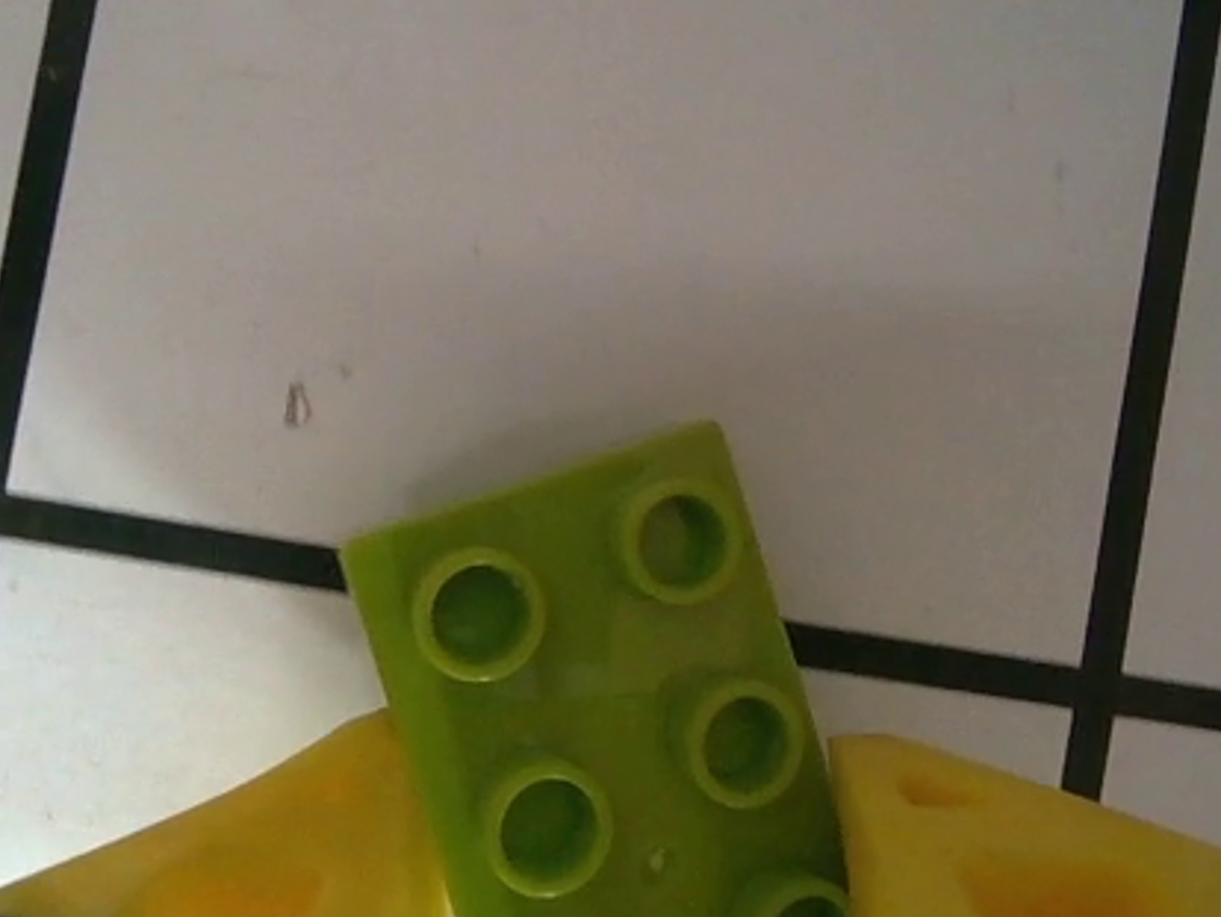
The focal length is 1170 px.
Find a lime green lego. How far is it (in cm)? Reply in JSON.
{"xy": [609, 747], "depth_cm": 8.3}
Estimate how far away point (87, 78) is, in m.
0.100
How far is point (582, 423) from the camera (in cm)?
10.2
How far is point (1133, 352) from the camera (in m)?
0.106
